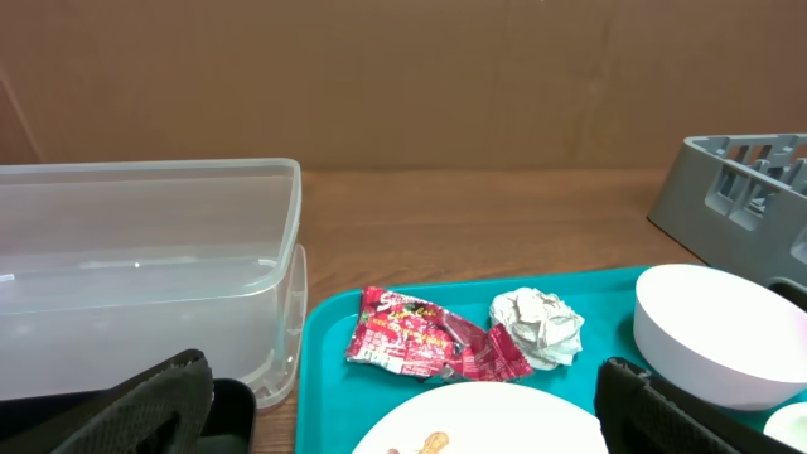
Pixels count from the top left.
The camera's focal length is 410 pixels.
Question: How far are the fingers' ends from the bowl near (719, 328)? In mm, please. Format: JSON
Answer: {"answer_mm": 292}

Question: the move, not forward, that aims the claw at the teal tray near (351, 392)? In mm, please. Format: JSON Positive means right and down.
Answer: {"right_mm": -37, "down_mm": 154}

Question: Give the distance from the end effector fingertips to the red snack wrapper near (416, 339). In mm, please. Format: JSON
Answer: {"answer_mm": 214}

Question: Does the TCP fall short of the teal tray near (351, 392) after 210 millimetres along its heading? Format: JSON
Answer: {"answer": false}

